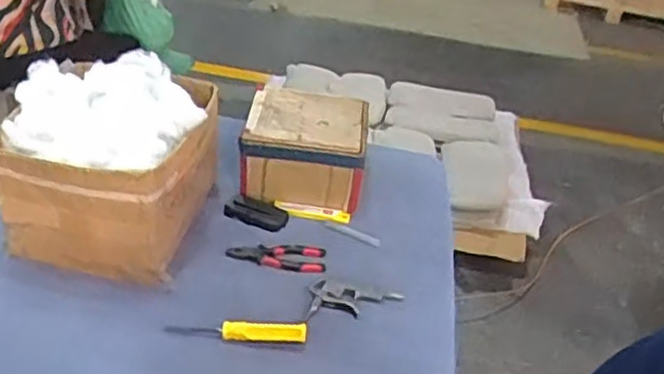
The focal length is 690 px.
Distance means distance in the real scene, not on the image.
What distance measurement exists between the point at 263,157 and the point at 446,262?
0.356m

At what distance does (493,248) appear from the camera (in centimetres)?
226.9

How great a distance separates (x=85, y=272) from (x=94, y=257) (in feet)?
0.108

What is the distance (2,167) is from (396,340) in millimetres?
610

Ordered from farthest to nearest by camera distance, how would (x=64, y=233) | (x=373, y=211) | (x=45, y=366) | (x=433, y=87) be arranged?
1. (x=433, y=87)
2. (x=373, y=211)
3. (x=64, y=233)
4. (x=45, y=366)

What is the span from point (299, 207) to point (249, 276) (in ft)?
0.626

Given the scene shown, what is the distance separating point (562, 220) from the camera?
2484 millimetres

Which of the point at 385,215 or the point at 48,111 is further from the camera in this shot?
the point at 385,215

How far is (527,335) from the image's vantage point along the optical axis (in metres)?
2.087

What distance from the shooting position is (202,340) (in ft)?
3.100

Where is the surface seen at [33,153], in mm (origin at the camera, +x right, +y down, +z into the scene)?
(-420, -48, 970)

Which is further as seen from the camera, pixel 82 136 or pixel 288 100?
pixel 288 100

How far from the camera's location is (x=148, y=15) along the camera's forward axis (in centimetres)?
276.0

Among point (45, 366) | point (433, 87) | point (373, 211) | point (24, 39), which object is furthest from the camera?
point (433, 87)

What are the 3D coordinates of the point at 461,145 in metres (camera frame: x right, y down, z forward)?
(0.489, -0.156, 2.596)

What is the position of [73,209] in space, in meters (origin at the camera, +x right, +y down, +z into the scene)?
(-0.359, 0.032, 0.958)

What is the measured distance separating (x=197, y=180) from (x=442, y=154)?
1.610m

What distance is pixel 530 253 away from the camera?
2322 mm

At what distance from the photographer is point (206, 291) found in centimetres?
102.8

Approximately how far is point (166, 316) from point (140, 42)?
203.7 cm

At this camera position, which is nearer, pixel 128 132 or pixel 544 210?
pixel 128 132

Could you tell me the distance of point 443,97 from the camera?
2.705 metres

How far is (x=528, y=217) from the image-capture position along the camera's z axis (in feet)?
7.759
